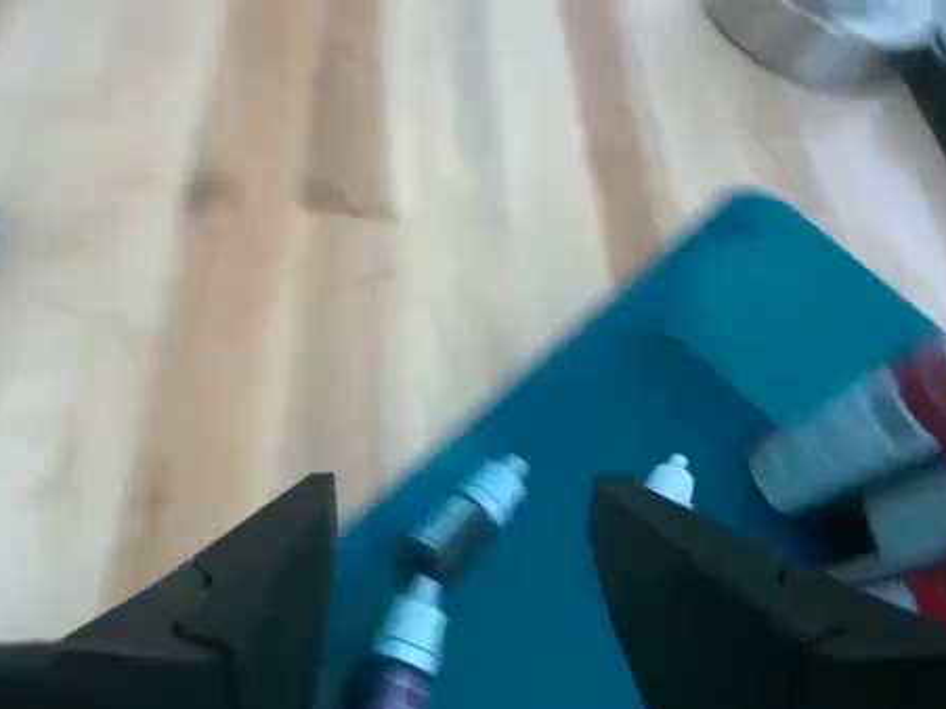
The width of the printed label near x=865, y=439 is 24 mm.
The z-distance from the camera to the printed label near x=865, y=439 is 203 mm.
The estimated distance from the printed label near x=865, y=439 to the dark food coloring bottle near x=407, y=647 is 149 mm.
